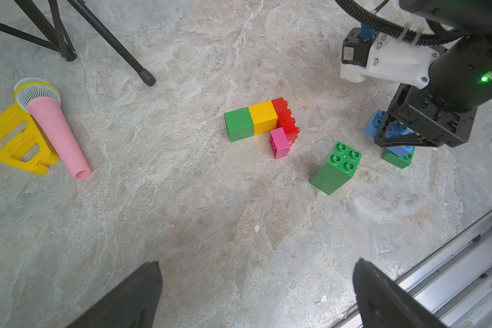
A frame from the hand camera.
Prompt: To slide the pink microphone away from the pink brick seen at (279,144), which way do I push it, left or right, from the camera's view?
Options: right | left
Response: left

Prompt: To extend this photo's scene beyond the red brick seen at (287,116), continuing away from the gripper, should I add canvas on the right or left edge?
Options: right | left
Response: right

Prompt: Nudge the yellow brick seen at (263,116) a little rightward in the picture: are the pink microphone and the yellow brick seen at (263,116) then further apart or closer together?
Options: closer together | further apart
Response: further apart

Prompt: If the picture were reflected across its vertical centre line, is the end green brick seen at (237,123) then to the left or right of the lone green brick seen at (399,159)?
Options: left | right
Response: right

